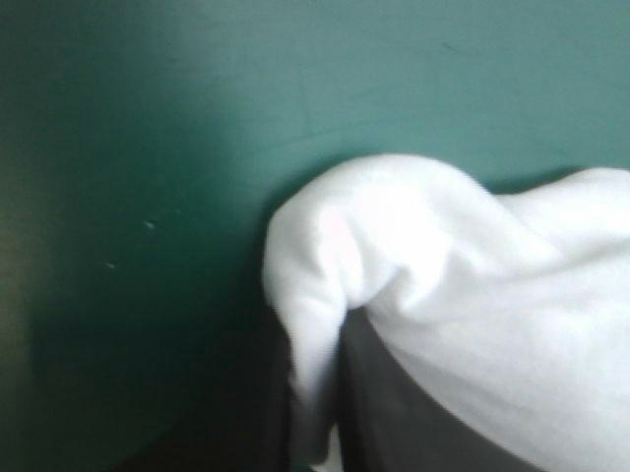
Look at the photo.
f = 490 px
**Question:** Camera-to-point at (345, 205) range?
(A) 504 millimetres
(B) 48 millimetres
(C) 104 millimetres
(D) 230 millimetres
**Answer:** (C)

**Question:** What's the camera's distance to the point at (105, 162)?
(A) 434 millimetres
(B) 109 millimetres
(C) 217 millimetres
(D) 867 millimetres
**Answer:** (B)

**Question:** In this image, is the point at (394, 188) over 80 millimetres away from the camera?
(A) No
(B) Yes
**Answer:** (B)

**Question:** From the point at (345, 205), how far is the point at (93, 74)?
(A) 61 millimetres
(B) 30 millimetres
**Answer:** (A)

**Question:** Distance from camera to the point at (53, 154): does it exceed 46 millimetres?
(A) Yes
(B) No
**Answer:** (A)

